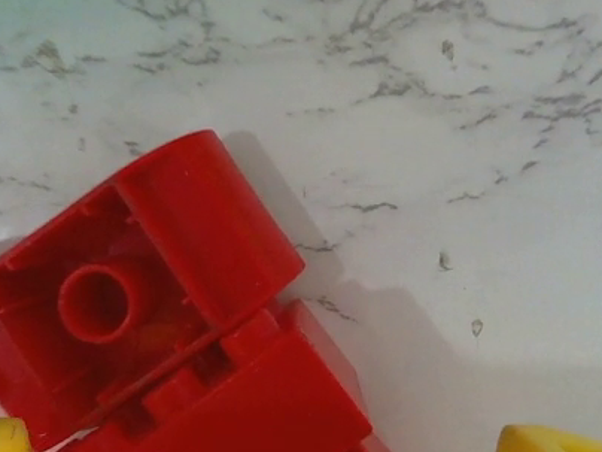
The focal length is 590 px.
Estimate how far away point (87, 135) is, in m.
0.12
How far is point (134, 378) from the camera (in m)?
0.10
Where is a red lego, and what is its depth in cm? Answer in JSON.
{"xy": [169, 252], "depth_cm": 9.5}
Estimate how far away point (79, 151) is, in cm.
12.0
